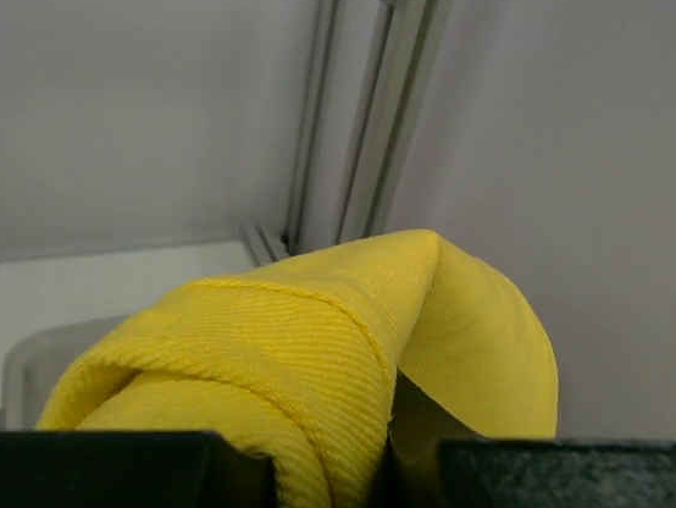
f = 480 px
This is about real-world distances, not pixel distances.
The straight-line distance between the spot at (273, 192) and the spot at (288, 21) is 0.274 metres.
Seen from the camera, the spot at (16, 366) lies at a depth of 0.465 metres.
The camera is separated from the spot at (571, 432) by 0.340 metres.
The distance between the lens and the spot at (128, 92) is 0.640 metres.
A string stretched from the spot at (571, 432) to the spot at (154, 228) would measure 0.667 metres.
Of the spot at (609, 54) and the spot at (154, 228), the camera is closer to the spot at (609, 54).
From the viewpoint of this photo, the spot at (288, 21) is 0.663 metres away.
